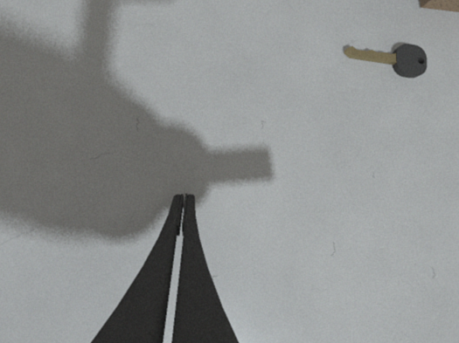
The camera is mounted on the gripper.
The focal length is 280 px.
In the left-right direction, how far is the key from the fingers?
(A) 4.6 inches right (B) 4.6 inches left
A
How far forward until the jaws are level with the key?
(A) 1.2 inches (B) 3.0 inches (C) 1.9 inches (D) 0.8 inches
C
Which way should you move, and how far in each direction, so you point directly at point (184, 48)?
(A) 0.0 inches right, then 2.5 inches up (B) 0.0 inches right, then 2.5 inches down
A
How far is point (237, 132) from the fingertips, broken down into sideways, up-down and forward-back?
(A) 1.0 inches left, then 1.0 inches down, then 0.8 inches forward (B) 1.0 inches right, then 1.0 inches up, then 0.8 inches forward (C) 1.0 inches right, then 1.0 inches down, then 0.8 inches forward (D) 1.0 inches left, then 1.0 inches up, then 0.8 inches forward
B
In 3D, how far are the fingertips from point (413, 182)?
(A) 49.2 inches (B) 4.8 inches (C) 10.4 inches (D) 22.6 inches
B
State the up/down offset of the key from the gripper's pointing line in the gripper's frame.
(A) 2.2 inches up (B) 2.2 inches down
A
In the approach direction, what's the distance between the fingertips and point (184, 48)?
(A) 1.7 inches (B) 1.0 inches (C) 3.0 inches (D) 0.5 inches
A
